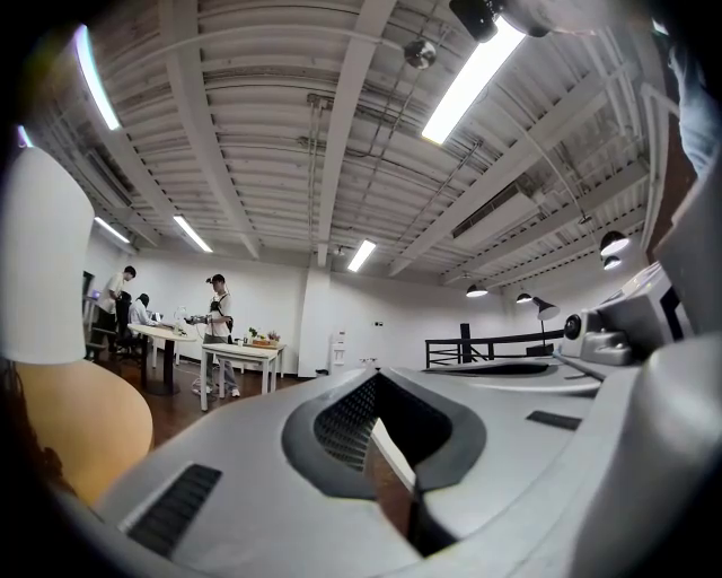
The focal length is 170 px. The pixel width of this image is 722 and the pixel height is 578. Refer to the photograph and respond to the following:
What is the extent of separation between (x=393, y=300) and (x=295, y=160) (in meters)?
3.741

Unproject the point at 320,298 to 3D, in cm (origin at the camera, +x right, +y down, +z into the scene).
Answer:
(-120.0, 33.4, 381.0)

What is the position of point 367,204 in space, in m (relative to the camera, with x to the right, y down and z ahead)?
(-0.094, -1.274, 2.583)

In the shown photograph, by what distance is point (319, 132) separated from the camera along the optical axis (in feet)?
4.750

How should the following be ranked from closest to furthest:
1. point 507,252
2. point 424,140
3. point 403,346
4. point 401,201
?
point 424,140
point 401,201
point 507,252
point 403,346

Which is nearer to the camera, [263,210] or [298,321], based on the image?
[263,210]

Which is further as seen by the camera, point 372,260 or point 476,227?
point 372,260

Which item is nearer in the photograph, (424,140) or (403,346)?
(424,140)

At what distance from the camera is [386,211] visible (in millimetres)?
2718

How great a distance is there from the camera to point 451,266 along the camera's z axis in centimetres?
479.1

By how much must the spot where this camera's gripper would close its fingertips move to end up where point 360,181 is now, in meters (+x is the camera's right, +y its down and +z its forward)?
(-0.183, -1.472, 2.021)

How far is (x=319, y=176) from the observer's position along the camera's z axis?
6.657ft

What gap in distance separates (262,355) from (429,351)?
2.778 meters

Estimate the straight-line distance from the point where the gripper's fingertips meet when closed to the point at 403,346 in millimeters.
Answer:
4505

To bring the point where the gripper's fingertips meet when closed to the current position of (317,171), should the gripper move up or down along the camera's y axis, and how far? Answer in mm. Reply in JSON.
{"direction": "up", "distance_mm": 1545}

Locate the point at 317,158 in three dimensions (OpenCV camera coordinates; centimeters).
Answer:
(-68.5, -154.9, 176.4)

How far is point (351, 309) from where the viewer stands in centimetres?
406.7

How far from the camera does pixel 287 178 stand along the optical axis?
200.9 cm

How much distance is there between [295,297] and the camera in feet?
12.401

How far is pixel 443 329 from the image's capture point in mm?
4793

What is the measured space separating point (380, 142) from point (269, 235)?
104.86 inches

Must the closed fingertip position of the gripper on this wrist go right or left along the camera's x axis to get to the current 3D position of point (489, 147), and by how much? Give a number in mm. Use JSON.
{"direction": "right", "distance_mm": 1369}

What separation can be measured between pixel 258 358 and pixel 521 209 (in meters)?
3.990

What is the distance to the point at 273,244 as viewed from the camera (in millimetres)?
3706

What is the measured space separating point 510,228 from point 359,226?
9.967 ft

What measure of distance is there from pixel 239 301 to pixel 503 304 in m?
8.433

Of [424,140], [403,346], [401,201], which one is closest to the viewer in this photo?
[424,140]
